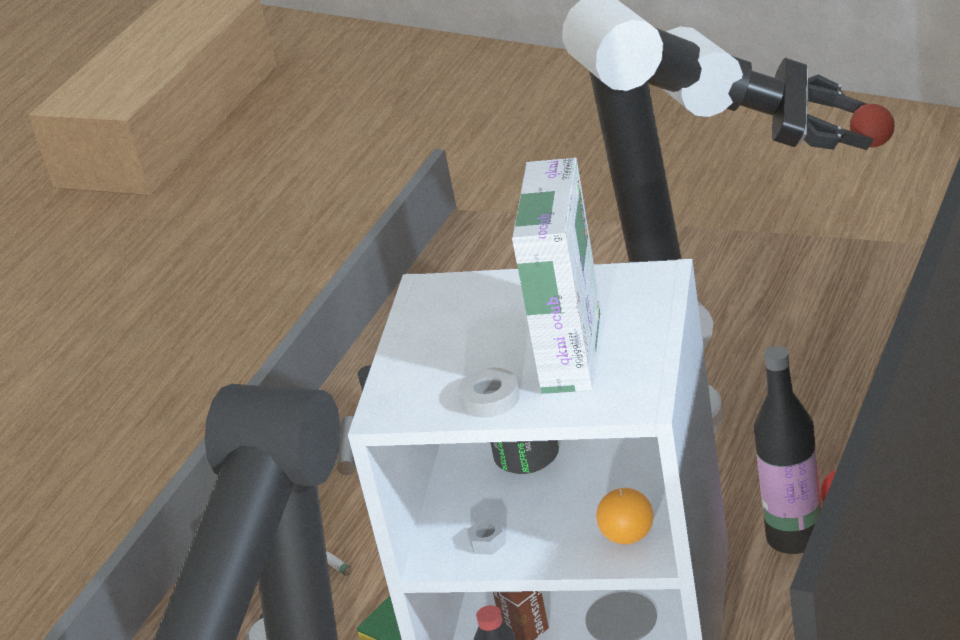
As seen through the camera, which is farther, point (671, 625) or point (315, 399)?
point (671, 625)

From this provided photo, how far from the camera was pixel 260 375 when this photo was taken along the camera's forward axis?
2.83 meters

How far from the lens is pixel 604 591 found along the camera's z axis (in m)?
2.46

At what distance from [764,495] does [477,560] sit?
1.466 feet

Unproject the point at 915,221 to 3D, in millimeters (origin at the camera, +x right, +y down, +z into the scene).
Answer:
(987, -223, 4257)

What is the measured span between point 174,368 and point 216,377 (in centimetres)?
12.1

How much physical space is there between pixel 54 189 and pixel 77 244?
339mm

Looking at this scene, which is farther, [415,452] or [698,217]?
[698,217]

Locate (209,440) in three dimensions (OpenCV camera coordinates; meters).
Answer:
(-0.284, 0.127, 1.974)

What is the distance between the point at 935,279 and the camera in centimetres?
192.1

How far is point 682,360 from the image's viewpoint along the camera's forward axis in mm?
2118

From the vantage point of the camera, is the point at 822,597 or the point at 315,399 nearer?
the point at 822,597

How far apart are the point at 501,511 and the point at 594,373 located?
0.877 ft

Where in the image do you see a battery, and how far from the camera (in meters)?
[338,564], 2.595 meters

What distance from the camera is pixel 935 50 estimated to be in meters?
4.59

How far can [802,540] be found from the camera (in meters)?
2.46

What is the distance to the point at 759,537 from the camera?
8.252 feet

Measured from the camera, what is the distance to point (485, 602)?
2.48 meters
